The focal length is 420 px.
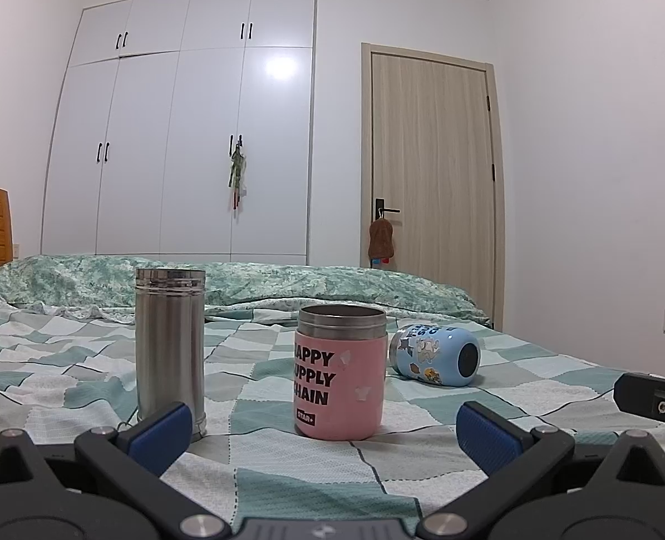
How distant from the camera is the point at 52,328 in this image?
81.5 cm

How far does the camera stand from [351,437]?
1.077ft

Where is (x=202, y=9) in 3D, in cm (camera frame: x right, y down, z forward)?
(-85.7, -177.9, 230.5)

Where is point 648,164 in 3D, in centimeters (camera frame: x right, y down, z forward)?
(127.0, -45.5, 128.2)

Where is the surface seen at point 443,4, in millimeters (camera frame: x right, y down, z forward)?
(796, -1935, 2489)

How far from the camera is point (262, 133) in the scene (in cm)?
233.4

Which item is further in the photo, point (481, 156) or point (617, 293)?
point (481, 156)

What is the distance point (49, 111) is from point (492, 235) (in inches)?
117.50

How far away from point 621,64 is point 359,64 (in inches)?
61.80

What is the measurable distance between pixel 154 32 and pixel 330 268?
221.9cm

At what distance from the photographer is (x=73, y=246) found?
2.21m

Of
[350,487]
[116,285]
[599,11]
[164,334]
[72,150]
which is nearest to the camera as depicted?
[350,487]

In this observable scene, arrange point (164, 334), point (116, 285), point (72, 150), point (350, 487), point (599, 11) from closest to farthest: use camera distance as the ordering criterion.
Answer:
point (350, 487)
point (164, 334)
point (116, 285)
point (599, 11)
point (72, 150)

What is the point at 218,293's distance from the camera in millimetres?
1121

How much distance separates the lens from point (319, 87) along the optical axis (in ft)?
7.80

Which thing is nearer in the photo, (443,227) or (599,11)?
(599,11)

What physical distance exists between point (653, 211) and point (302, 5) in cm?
237.4

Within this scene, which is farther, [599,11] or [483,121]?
[483,121]

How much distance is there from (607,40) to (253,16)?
2.09 m

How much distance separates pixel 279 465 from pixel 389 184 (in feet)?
7.43

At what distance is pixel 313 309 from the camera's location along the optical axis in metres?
0.38

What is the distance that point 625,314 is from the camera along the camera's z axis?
4.705ft

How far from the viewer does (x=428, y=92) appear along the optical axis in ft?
8.04
